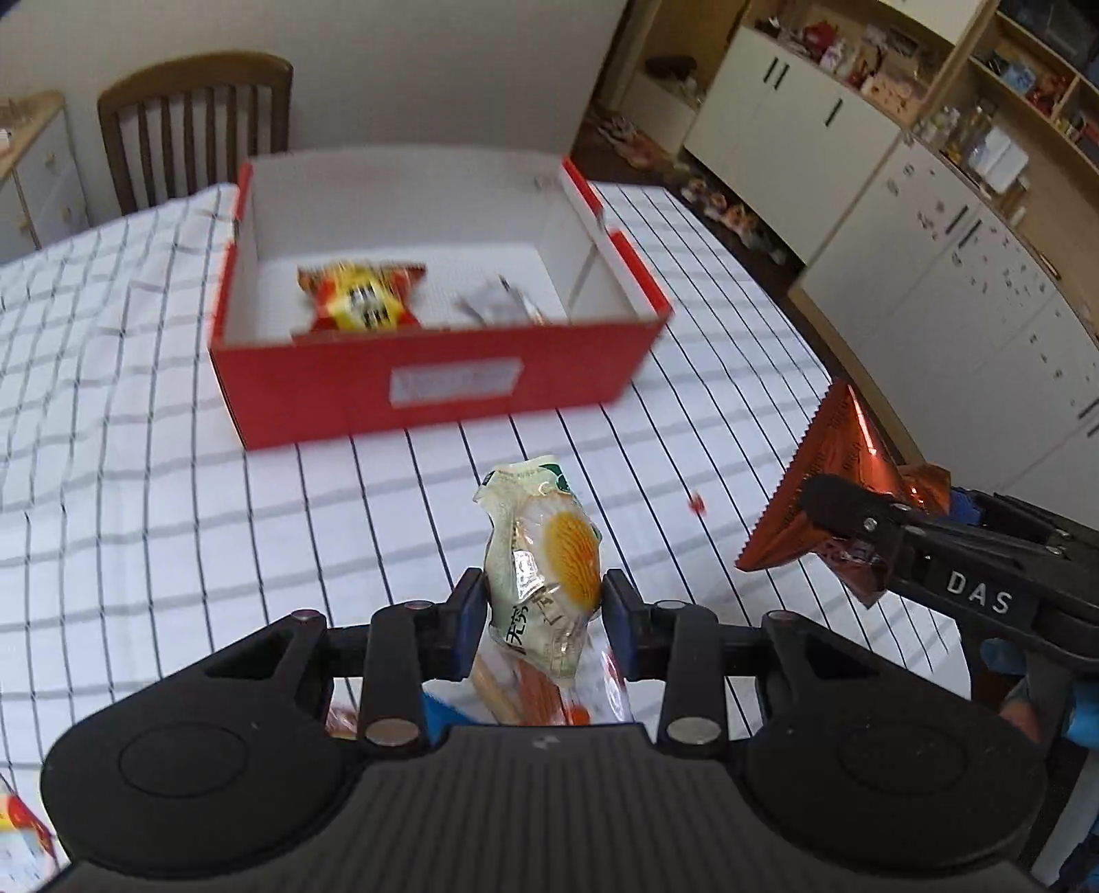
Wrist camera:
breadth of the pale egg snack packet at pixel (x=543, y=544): 31 mm
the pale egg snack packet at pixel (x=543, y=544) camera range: 135 mm
